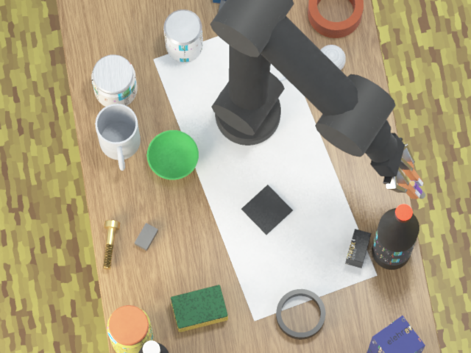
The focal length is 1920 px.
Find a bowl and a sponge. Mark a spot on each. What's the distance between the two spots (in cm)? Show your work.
Bowl: at (172, 154), depth: about 377.4 cm
Sponge: at (199, 308), depth: about 365.6 cm
Offset in the image plane: about 29.9 cm
Depth offset = 377.4 - 365.6 = 11.8 cm
Total distance = sqrt(offset in the image plane^2 + depth offset^2) = sqrt(29.9^2 + 11.8^2) = 32.1 cm
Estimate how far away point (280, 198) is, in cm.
375.0
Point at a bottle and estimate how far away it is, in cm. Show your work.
Pixel: (395, 237)
Edge pixels: (377, 230), (414, 243)
Span in pixels = sqrt((414 - 377)^2 + (243 - 230)^2) = 39 px
Actual span: about 7.3 cm
Distance from the camera = focal length * actual span / span in pixels = 1920 * 7.3 / 39 = 359.4 cm
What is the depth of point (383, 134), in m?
3.373
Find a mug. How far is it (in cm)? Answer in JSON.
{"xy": [118, 132], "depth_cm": 378.8}
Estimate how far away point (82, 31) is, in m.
3.850
